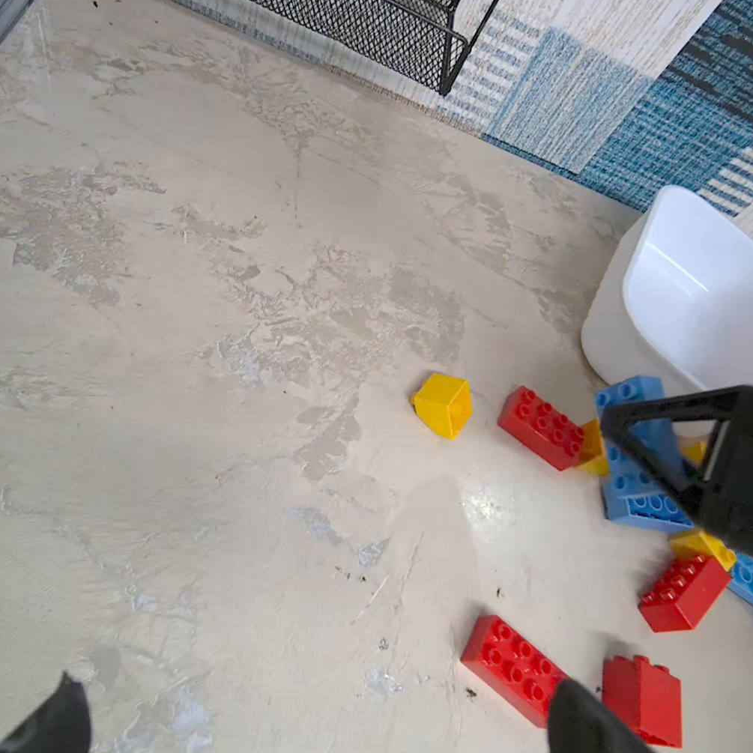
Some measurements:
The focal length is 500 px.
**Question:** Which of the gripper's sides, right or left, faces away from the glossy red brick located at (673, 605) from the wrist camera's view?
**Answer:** left

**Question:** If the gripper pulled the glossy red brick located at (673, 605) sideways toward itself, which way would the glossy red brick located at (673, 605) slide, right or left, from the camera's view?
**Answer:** left

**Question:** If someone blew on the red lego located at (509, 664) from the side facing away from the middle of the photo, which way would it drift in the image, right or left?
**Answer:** left

